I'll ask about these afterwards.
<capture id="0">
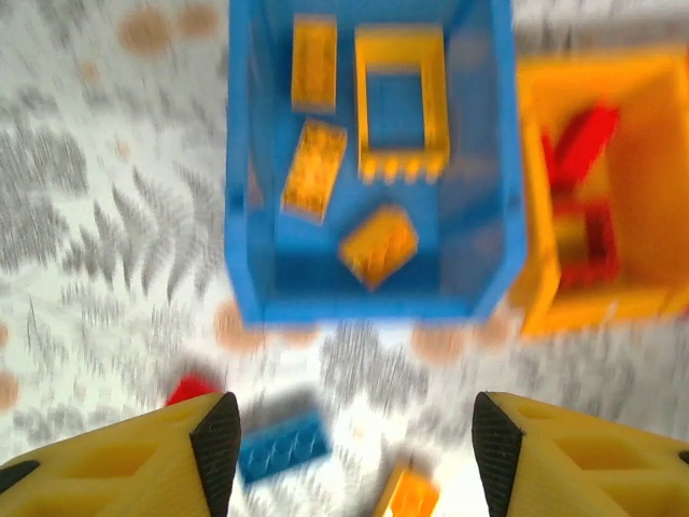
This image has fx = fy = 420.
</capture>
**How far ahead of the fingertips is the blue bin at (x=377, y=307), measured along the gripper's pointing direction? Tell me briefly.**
0.153m more.

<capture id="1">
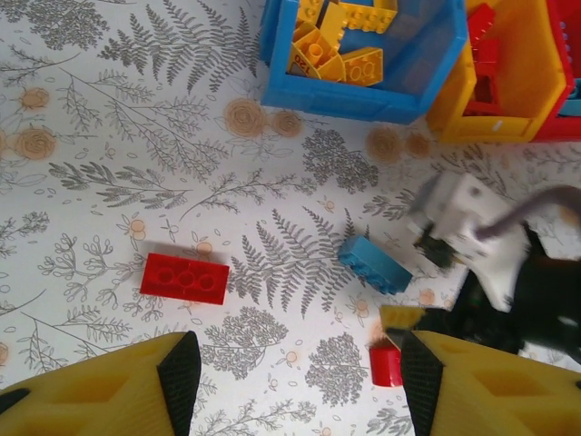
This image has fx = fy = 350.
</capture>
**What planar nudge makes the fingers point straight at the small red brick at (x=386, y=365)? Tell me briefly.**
Shift it 0.081m right and 0.186m down.

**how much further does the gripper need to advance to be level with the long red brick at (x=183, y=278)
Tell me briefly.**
I'd say 0.161m.

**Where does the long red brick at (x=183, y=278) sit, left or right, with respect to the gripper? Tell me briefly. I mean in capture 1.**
Should be left.

